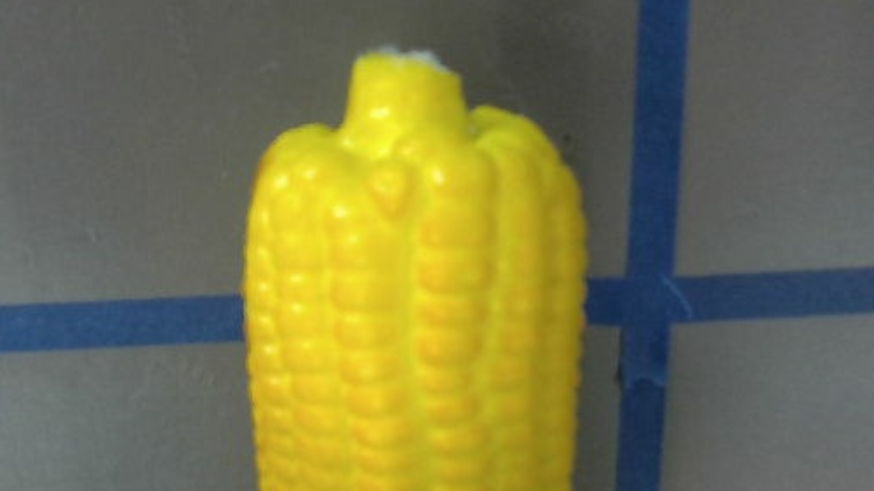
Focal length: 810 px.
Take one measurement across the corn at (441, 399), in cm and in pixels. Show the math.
Physical size ~ 4.5 cm
Edge pixels: (249, 399), (577, 399)
Size in the image = 577 - 249 = 328 px
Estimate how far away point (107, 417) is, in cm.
17.3
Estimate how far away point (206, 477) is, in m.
0.177
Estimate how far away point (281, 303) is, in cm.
10.1
